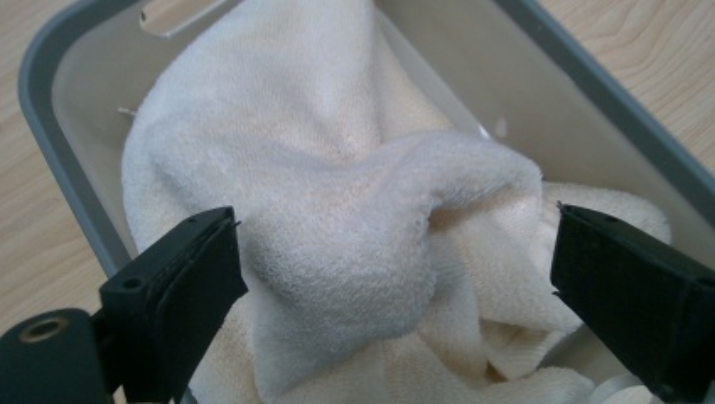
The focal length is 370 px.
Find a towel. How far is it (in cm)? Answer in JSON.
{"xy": [398, 308], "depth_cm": 9.5}
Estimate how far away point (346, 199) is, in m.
0.102
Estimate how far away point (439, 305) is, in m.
0.129
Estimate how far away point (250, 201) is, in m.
0.105
